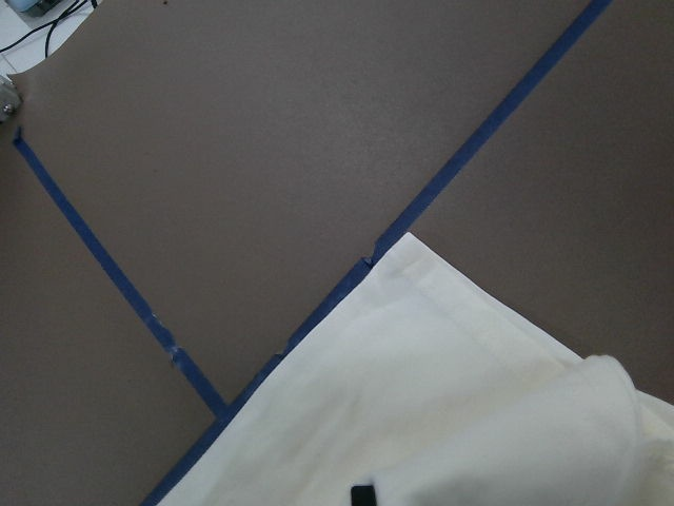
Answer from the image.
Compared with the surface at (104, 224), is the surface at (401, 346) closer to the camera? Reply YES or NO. YES
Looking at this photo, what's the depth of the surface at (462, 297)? 26.4cm
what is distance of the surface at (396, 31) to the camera 34.4cm
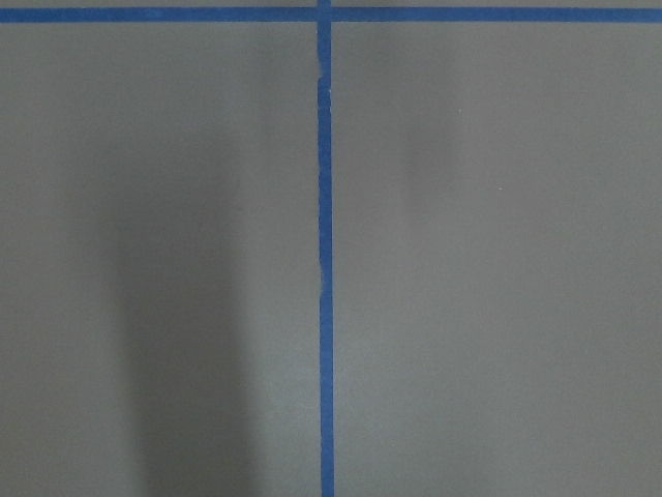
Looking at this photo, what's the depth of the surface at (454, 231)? 35.4cm
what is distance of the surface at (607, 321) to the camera 36.3cm
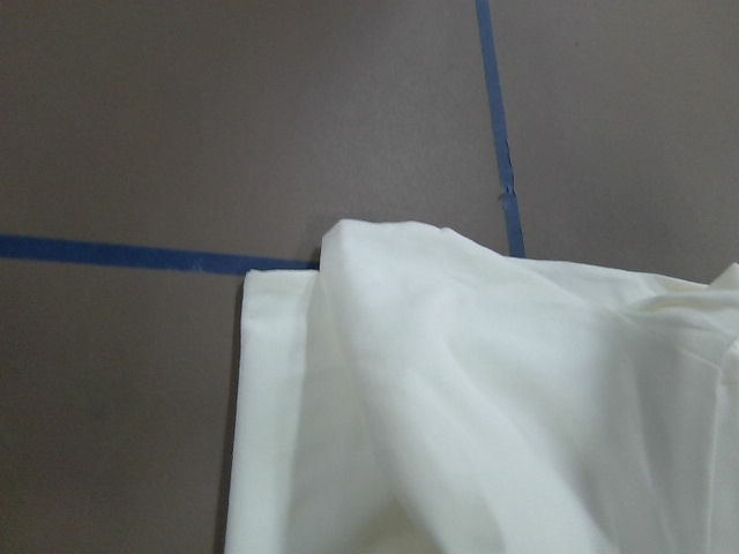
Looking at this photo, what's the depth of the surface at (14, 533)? 18.4cm
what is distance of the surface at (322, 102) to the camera 28.5cm
